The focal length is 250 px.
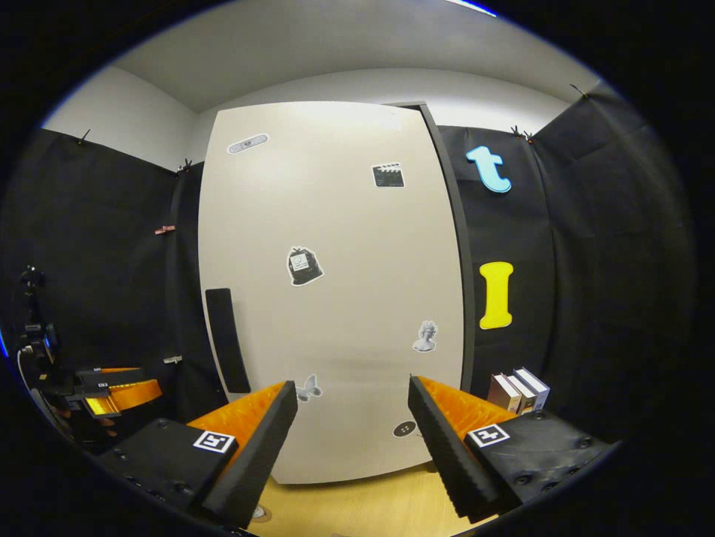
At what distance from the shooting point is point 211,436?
59mm

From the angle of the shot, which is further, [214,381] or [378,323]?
[214,381]

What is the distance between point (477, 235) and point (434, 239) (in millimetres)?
618

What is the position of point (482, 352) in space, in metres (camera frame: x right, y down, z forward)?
(0.502, 0.371, 0.803)

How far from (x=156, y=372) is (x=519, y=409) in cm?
125.4

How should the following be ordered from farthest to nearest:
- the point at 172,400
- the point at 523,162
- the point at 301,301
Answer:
the point at 523,162 → the point at 172,400 → the point at 301,301

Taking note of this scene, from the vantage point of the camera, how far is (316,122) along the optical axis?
0.309 meters

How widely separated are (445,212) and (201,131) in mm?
1565

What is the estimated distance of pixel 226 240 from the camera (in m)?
0.283

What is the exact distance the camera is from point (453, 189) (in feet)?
1.051

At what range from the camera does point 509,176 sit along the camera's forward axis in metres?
0.808

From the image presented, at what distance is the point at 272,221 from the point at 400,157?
21.2 cm

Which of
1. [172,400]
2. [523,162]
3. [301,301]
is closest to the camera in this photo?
[301,301]

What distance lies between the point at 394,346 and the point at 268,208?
0.267 meters

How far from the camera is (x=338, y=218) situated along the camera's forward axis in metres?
0.302

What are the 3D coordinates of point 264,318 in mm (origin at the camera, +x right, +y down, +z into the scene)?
(-119, 72, 283)

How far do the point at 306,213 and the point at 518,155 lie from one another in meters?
1.101

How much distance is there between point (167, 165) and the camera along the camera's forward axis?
2.977 feet

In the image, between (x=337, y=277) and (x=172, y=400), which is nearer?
(x=337, y=277)

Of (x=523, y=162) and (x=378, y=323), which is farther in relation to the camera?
(x=523, y=162)

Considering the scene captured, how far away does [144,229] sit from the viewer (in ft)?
2.438

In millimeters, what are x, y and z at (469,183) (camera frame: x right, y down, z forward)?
(449, -386, 826)

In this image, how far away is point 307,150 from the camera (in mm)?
304
